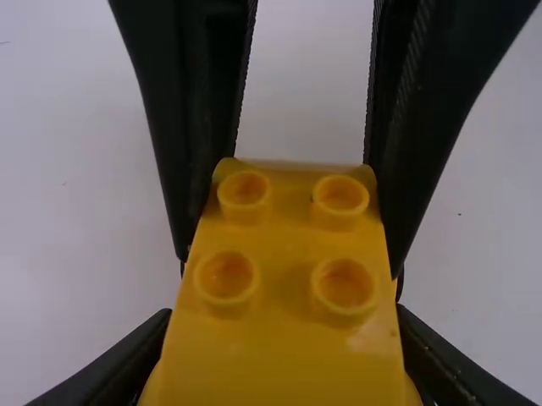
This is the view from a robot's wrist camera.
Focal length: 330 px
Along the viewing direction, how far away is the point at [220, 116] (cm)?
8.2 cm
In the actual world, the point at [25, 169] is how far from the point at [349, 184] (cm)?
15.1 cm
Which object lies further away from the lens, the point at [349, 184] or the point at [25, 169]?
The point at [25, 169]
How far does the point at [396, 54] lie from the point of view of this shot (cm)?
8.0 cm
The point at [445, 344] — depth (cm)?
6.2 cm
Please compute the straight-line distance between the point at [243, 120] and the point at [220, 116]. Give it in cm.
9.0 cm
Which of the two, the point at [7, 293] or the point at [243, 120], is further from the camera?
The point at [243, 120]
